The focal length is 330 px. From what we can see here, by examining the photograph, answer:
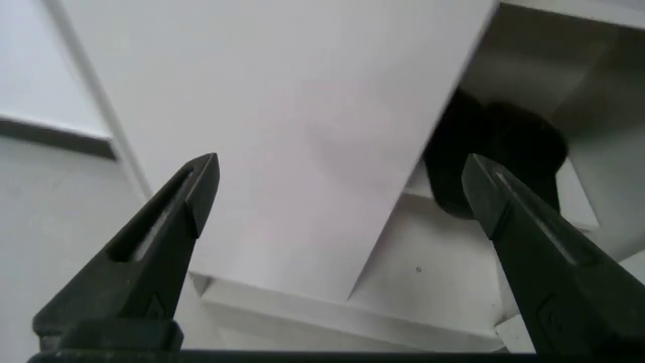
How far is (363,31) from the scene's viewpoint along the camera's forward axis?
8.36 inches

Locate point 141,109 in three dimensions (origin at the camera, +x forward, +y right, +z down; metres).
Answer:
(0.291, -0.158, -0.063)

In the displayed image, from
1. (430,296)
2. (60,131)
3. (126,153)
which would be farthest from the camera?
(60,131)

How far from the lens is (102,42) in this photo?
24.4cm

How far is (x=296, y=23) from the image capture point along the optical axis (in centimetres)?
21.5

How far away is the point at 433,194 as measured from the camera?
16.51 inches

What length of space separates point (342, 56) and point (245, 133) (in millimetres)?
116

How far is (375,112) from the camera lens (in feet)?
0.853

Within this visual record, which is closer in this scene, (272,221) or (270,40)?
(270,40)

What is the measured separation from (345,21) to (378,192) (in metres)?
0.175

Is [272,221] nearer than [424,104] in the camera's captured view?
No

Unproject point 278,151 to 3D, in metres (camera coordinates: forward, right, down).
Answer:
(0.310, -0.039, -0.027)

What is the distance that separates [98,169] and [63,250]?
22.9 centimetres

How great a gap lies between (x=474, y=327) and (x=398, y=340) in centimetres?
17.8

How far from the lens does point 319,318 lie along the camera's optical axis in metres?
0.682

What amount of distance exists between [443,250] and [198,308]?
52.6 cm

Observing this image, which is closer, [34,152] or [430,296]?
[430,296]

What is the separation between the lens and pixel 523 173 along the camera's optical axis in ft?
1.452

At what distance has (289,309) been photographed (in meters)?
0.683

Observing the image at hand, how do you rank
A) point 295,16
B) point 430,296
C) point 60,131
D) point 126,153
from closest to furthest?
point 295,16 → point 126,153 → point 430,296 → point 60,131

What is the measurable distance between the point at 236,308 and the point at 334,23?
2.082 feet

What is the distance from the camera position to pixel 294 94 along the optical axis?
0.846 feet

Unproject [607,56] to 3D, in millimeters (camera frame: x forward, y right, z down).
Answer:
(468, 412, -177)
